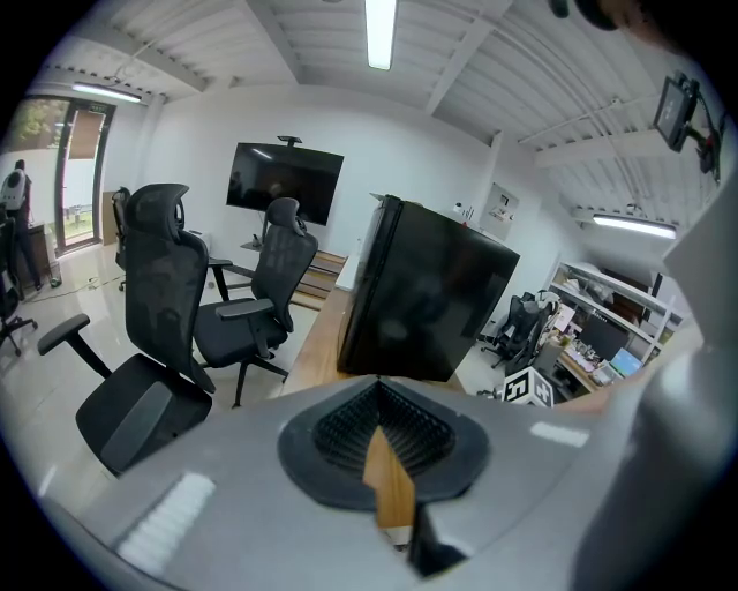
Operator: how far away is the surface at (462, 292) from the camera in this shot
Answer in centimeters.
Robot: That's 40.2 centimeters.
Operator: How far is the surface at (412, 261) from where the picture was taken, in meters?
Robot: Estimated at 0.367 meters.
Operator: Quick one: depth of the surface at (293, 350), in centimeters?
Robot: The depth is 138.6 centimeters.
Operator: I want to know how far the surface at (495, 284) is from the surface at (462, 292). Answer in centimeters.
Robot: ~9.8 centimeters
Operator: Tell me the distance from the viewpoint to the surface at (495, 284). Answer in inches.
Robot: It's about 15.7 inches away.
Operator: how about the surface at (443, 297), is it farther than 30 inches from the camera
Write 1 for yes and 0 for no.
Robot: 0
